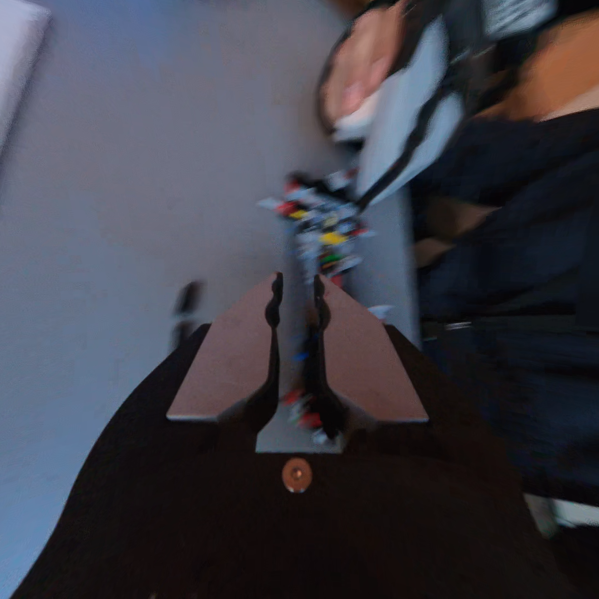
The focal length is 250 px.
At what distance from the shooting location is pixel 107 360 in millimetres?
156

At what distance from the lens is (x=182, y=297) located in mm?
186

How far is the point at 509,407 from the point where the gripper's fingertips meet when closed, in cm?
30.6

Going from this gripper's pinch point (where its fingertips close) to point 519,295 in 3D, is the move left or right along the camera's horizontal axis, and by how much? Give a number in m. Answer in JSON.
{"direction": "right", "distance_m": 0.258}

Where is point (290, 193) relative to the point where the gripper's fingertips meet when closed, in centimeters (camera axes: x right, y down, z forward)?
(-0.8, -8.8, 9.1)

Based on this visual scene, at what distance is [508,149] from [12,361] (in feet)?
1.81

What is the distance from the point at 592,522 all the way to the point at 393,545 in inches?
15.40

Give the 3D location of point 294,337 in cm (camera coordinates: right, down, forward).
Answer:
(-0.5, 3.4, 22.7)

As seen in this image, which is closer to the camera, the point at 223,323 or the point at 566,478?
the point at 223,323

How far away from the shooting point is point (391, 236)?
0.34m

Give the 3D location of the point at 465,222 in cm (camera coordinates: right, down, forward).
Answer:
(29.8, -13.8, 45.2)

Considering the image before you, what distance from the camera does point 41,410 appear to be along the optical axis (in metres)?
0.14

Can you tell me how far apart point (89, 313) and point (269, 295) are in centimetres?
12.7

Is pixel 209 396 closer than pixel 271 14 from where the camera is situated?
Yes

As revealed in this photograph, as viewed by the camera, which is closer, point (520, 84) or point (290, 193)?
point (290, 193)

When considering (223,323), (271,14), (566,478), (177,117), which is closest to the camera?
(223,323)

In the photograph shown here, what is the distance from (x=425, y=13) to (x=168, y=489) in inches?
8.96

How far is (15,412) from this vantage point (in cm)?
13.2

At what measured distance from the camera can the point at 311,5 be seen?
36.3 centimetres

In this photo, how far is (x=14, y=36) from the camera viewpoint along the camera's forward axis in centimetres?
16.3

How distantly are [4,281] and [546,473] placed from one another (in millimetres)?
490

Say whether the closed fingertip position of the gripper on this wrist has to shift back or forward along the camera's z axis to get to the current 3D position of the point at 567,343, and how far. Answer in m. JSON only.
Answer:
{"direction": "forward", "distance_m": 0.113}

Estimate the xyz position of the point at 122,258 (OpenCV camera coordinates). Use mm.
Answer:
(-121, -28, 172)

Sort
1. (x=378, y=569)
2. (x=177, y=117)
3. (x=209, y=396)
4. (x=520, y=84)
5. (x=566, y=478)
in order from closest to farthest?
(x=378, y=569) → (x=209, y=396) → (x=177, y=117) → (x=566, y=478) → (x=520, y=84)

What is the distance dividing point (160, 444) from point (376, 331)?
0.237 ft

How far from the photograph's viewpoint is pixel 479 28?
0.545 feet

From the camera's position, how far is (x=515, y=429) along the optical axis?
281mm
